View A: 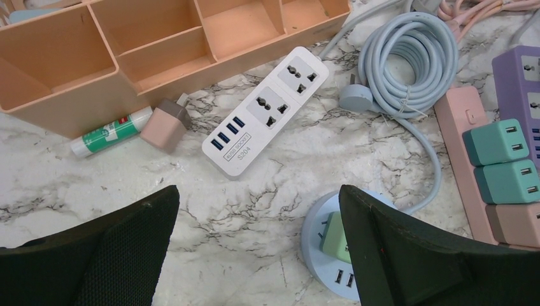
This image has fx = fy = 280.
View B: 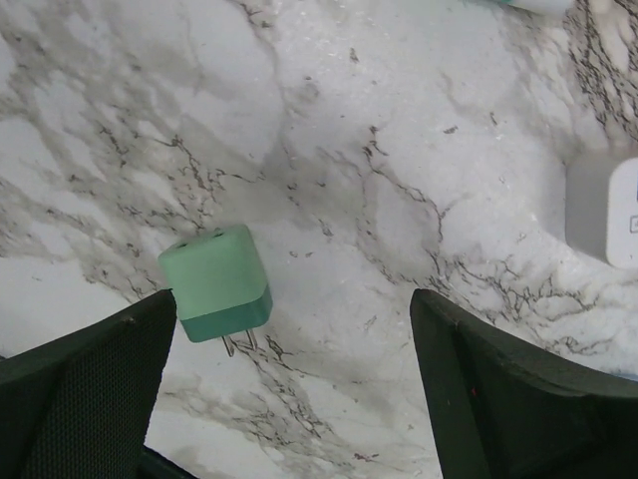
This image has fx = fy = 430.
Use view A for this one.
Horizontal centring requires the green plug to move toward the left.
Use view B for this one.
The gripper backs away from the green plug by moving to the right.
